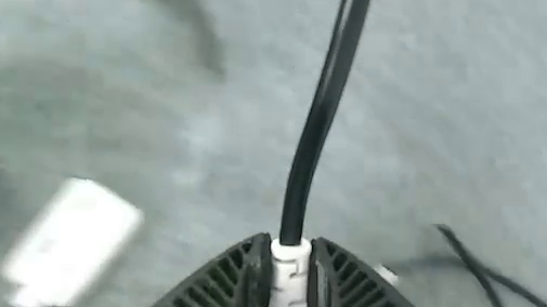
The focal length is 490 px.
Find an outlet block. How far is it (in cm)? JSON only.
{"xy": [69, 237], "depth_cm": 22.3}
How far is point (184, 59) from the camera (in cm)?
26.1
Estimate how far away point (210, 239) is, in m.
0.240
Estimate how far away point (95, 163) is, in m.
0.234
